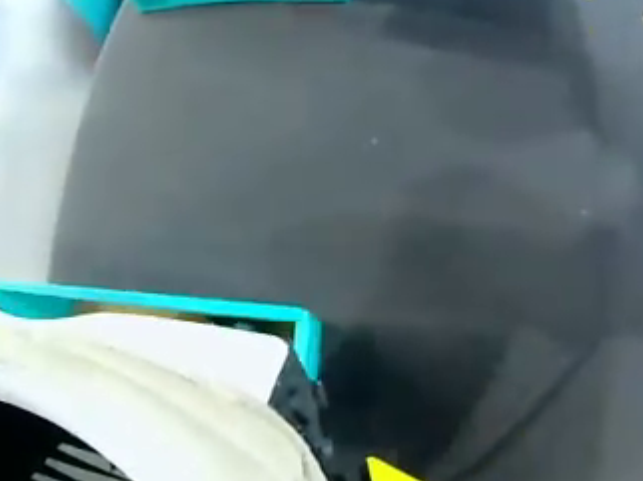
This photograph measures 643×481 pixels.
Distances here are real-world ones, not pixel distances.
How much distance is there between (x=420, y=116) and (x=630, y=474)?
51.6 centimetres

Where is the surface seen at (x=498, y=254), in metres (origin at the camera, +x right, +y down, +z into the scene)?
(0.190, 0.011, 0.428)

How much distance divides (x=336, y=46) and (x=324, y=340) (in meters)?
0.349

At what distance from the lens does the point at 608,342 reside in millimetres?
402

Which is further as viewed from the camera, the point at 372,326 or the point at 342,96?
the point at 342,96

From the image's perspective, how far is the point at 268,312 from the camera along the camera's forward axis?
28.5 centimetres

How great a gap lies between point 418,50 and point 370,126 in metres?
0.130

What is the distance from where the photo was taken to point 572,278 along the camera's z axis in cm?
41.9

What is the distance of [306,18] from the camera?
19.61 inches

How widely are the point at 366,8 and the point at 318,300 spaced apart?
38.2cm

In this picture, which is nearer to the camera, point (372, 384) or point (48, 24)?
point (372, 384)

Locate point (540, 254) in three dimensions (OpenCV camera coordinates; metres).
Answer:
(0.242, 0.010, 0.426)

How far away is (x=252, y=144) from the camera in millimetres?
463

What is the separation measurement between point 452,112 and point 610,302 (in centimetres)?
29.1

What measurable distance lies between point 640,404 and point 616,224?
0.226 metres

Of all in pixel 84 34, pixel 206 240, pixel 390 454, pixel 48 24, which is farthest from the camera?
pixel 84 34

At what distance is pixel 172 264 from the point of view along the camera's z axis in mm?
439

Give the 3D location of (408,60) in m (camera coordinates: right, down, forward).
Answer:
(0.104, -0.223, 0.479)

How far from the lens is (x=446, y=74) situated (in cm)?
47.4

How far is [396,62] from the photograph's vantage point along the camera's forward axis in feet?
1.571

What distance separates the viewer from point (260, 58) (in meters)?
0.488

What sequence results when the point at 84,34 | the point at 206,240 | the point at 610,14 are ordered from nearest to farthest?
the point at 206,240, the point at 610,14, the point at 84,34

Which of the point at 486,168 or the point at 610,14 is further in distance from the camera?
the point at 610,14
